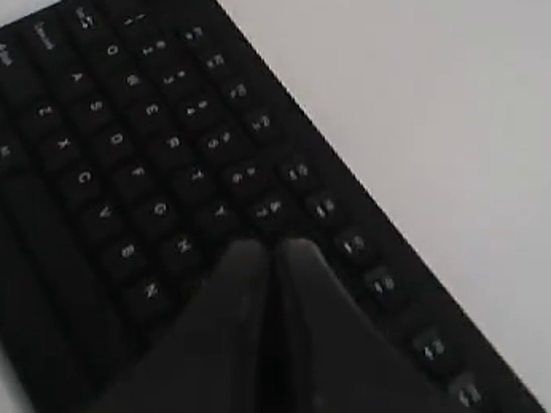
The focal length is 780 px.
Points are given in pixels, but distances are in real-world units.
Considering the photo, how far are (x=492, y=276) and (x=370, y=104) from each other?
9.1 cm

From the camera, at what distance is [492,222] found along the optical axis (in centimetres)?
33.5

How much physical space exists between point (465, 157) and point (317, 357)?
0.913 feet

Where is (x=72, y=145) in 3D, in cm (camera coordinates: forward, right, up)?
(31.8, -8.3, 2.5)

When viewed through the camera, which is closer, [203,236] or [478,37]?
[203,236]

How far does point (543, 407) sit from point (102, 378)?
15.3 centimetres

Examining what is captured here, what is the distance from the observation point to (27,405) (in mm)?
293

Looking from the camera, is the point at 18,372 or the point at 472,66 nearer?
the point at 18,372

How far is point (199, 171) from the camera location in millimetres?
314

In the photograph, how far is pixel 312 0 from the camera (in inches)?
14.98

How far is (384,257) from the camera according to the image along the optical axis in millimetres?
302

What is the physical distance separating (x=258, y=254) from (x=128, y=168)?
0.212 m

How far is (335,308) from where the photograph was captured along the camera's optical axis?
0.095m

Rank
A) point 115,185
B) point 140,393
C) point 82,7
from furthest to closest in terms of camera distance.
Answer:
point 82,7, point 115,185, point 140,393

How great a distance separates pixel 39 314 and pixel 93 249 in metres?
0.030

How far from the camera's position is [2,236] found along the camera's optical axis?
12.01 inches

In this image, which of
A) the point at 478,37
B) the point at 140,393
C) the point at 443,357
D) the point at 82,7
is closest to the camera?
the point at 140,393

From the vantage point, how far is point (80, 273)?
29.6cm

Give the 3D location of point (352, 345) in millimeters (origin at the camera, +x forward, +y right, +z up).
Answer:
(86, 8, -15)

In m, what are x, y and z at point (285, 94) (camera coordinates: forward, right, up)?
(0.335, 0.005, 0.048)

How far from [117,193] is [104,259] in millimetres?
28

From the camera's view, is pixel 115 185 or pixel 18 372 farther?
pixel 115 185

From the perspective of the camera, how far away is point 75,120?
32.3 cm
